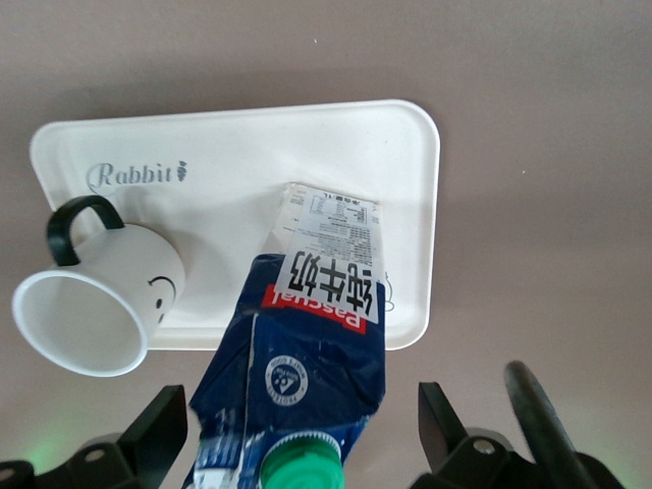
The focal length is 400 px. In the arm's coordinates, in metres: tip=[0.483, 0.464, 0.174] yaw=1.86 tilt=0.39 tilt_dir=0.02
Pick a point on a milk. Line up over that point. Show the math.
Milk: pixel (307, 336)
Going straight down, the gripper lands at: (302, 389)
Gap right in the picture ~ 0.002 m
Gap up in the picture ~ 0.022 m
Picture right, in the arm's axes = (cos(yaw), sin(yaw)) = (cos(1.86), sin(1.86)) = (-0.285, 0.958)
Picture up, in the arm's axes = (-sin(yaw), cos(yaw)) = (-0.958, -0.285)
Move = gap right * picture right + gap up * picture up = 0.002 * (-0.285, 0.958) + 0.022 * (-0.958, -0.285) = (-0.022, -0.004) m
Goal = tip + move = (0.483, 0.464) + (-0.022, -0.004) = (0.461, 0.460) m
Distance to move = sqrt((-0.022)**2 + (-0.004)**2) = 0.022 m
Already lined up (within 0.02 m)? 0.022 >= 0.02, so no
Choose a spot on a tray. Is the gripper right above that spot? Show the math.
Tray: pixel (408, 142)
Going straight down, the gripper lands at: (302, 389)
Gap right in the picture ~ 0.052 m
Gap up in the picture ~ 0.062 m
Picture right, in the arm's axes = (cos(yaw), sin(yaw)) = (cos(1.86), sin(1.86)) = (-0.285, 0.958)
Picture up, in the arm's axes = (-sin(yaw), cos(yaw)) = (-0.958, -0.285)
Move = gap right * picture right + gap up * picture up = 0.052 * (-0.285, 0.958) + 0.062 * (-0.958, -0.285) = (-0.074, 0.032) m
Goal = tip + move = (0.483, 0.464) + (-0.074, 0.032) = (0.409, 0.496) m
Distance to move = sqrt((-0.074)**2 + 0.032**2) = 0.081 m
Lined up (within 0.02 m)? 0.081 >= 0.02, so no
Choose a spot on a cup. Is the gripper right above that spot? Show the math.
Cup: pixel (98, 307)
Going straight down, the gripper lands at: (302, 389)
Gap right in the picture ~ -0.186 m
Gap up in the picture ~ -0.060 m (measured in the arm's xy plane; from this camera angle, the point appears above the landing spot)
Picture right, in the arm's axes = (cos(yaw), sin(yaw)) = (cos(1.86), sin(1.86)) = (-0.285, 0.958)
Picture up, in the arm's axes = (-sin(yaw), cos(yaw)) = (-0.958, -0.285)
Move = gap right * picture right + gap up * picture up = -0.186 * (-0.285, 0.958) + (-0.060) * (-0.958, -0.285) = (0.110, -0.161) m
Goal = tip + move = (0.483, 0.464) + (0.110, -0.161) = (0.593, 0.303) m
Distance to move = sqrt(0.110**2 + (-0.161)**2) = 0.195 m
Lined up (within 0.02 m)? 0.195 >= 0.02, so no
